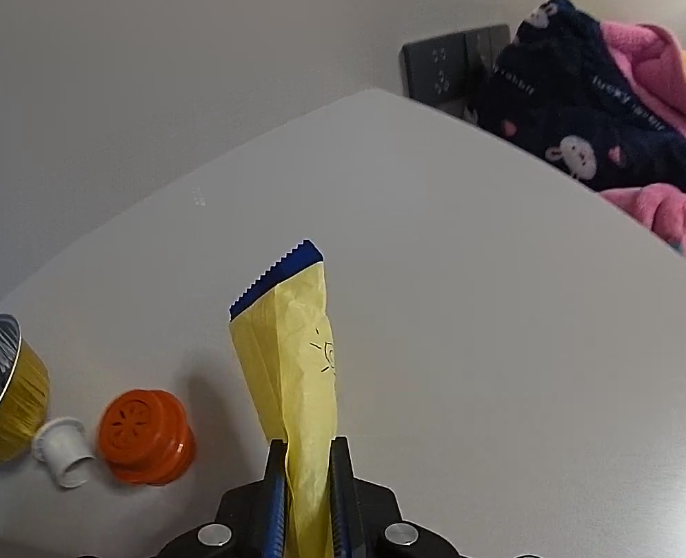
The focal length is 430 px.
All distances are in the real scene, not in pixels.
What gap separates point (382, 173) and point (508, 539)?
0.24 m

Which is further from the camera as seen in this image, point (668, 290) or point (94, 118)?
point (94, 118)

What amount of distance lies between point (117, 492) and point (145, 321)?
0.11 metres

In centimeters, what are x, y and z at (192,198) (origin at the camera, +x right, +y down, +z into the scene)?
(-11.8, -6.7, 31.9)

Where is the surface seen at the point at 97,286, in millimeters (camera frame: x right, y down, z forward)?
(-177, 0, 271)

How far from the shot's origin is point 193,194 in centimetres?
32.4

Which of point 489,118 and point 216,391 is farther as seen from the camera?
point 489,118

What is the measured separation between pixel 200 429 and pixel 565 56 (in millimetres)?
447

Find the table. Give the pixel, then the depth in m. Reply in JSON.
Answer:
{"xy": [516, 299], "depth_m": 0.203}

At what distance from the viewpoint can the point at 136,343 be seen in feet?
0.74

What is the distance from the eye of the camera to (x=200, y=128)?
0.34 meters

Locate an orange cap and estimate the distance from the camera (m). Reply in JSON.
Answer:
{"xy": [147, 436], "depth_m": 0.148}

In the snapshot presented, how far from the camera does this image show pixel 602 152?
333 millimetres

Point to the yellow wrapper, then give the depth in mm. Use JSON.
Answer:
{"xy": [303, 381], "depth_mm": 113}

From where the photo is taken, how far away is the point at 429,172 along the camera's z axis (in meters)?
0.29

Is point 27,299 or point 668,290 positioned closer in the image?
point 668,290

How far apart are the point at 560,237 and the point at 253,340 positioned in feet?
0.63

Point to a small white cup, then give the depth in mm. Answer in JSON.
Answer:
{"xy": [65, 447], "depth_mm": 157}

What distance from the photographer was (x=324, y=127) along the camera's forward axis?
36.1cm

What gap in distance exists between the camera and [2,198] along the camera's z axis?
256 mm

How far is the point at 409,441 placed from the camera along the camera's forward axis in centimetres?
16.3
